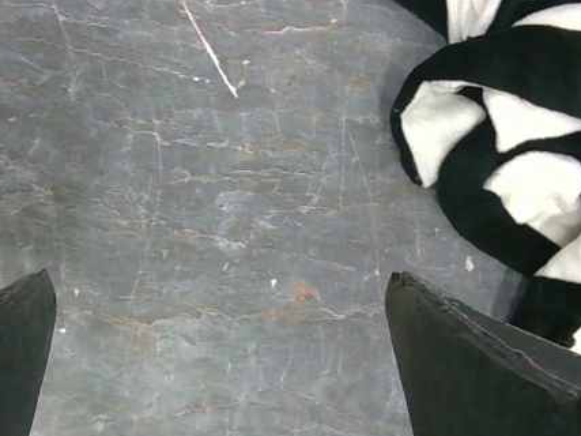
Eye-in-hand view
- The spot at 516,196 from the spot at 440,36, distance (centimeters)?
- 12.4cm
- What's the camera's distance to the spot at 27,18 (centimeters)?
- 33.6cm
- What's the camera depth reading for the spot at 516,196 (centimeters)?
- 39.9cm
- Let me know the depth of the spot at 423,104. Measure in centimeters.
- 38.9cm
